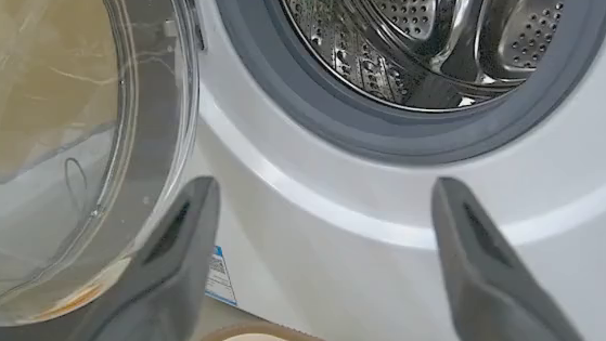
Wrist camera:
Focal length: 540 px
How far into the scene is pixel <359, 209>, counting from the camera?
53.3 centimeters
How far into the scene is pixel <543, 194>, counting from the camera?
41.7 centimeters
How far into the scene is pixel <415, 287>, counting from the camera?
52.4 centimeters
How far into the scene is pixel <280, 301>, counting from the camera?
66.9 centimeters
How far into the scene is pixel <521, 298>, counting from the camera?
7.9 centimeters
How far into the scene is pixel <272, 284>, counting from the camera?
65.7 centimeters
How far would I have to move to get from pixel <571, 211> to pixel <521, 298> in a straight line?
36.8 centimeters
